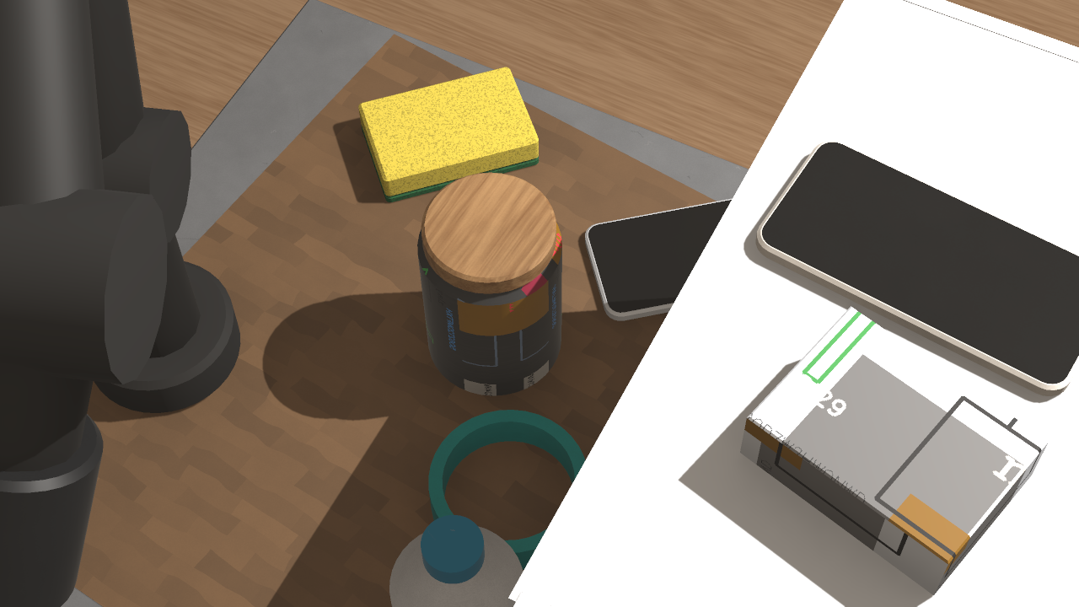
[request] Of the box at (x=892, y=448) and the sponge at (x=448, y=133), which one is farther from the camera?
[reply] The sponge.
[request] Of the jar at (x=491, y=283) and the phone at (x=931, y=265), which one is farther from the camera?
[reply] The jar.
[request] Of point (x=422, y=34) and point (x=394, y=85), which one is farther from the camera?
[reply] Point (x=422, y=34).
